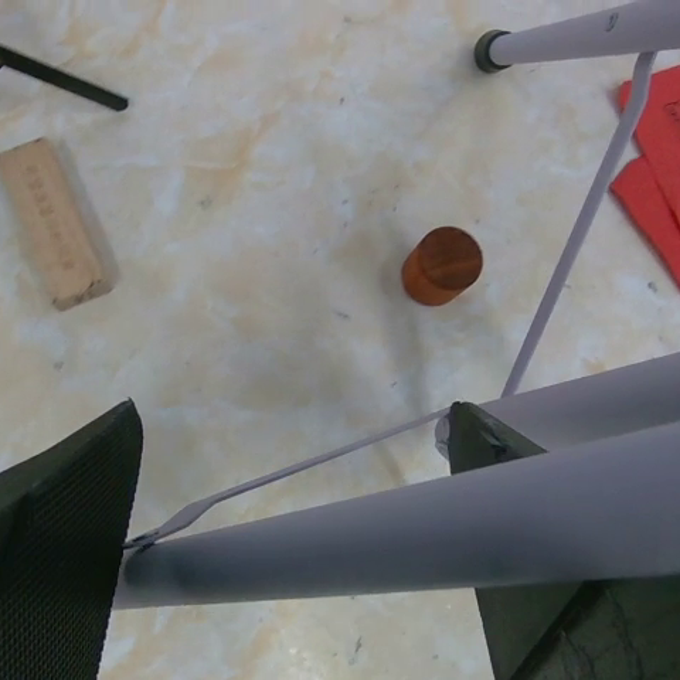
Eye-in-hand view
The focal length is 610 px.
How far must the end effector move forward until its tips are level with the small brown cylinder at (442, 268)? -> 0.111 metres.
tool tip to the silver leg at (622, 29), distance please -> 0.179 metres.
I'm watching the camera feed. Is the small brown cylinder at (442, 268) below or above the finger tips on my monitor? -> Above.
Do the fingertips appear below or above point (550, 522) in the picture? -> Above.
